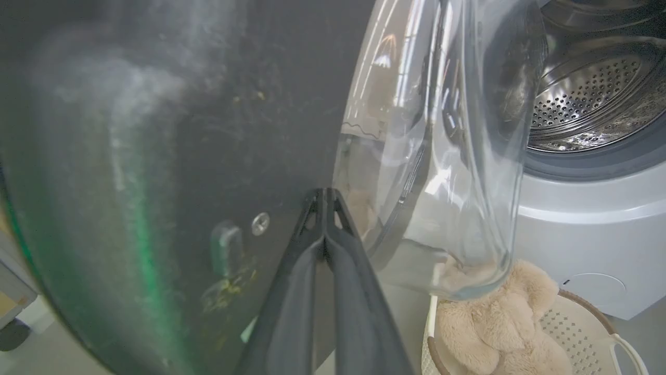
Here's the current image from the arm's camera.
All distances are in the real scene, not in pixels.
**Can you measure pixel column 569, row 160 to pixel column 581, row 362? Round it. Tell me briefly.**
35cm or so.

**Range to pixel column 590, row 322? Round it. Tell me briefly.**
It's roughly 41cm from the lens.

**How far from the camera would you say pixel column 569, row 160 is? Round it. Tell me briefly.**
Somewhere near 43cm.

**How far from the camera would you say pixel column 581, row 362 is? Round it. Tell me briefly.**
40cm from the camera.

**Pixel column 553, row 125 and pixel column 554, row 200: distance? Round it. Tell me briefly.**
Straight line: 34cm.

